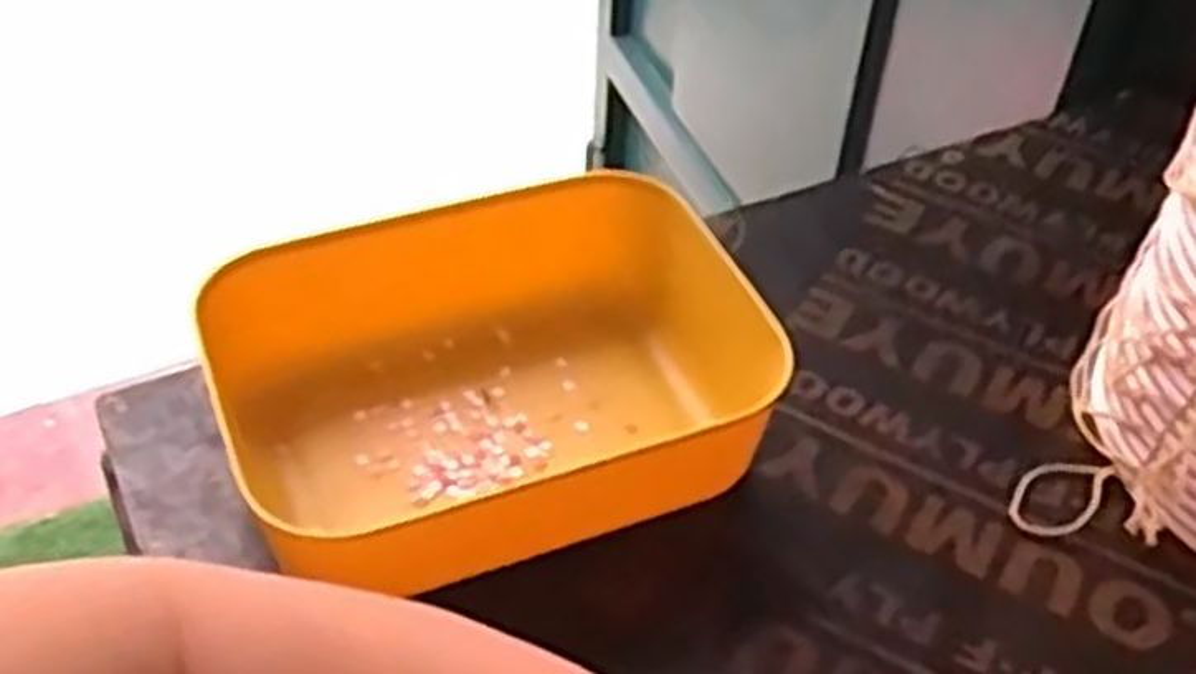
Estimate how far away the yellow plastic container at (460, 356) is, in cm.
46.4
